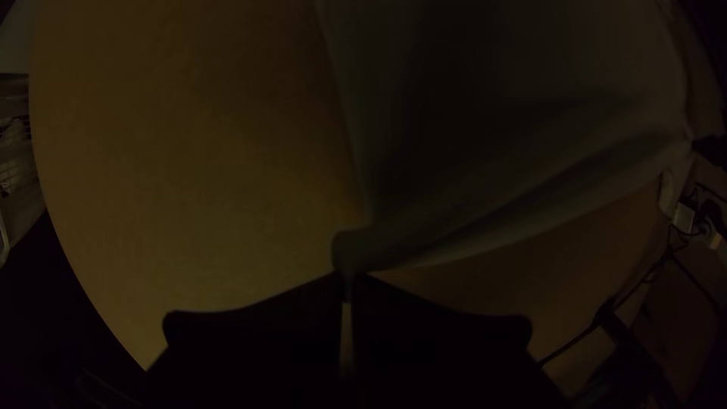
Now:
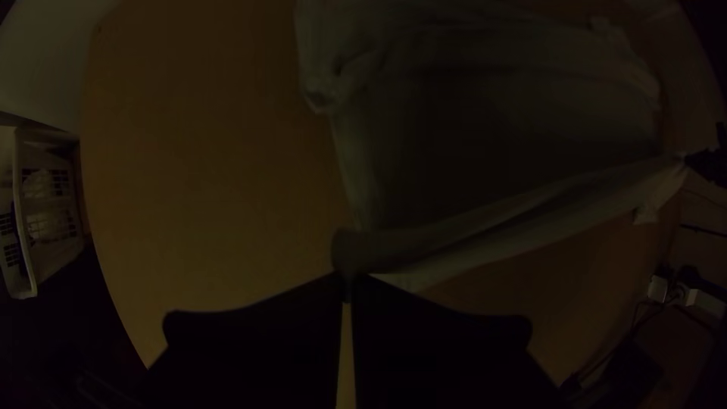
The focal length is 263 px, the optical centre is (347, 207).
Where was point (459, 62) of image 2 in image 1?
out of view
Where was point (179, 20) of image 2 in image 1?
out of view
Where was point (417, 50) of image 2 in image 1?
out of view
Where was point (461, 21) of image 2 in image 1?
out of view
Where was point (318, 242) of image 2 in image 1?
[253, 16]
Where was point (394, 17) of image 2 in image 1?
out of view
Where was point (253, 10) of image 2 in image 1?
out of view
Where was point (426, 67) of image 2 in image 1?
out of view
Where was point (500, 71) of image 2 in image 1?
out of view
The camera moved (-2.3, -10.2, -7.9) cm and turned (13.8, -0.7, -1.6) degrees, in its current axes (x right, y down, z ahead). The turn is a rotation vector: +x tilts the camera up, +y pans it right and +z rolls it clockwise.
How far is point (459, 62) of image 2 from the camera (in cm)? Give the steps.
In image 1: out of view, so can't triangulate
Estimated depth ≈ 16.3 cm
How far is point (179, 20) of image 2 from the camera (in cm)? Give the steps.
In image 1: out of view, so can't triangulate
Estimated depth ≈ 18.2 cm
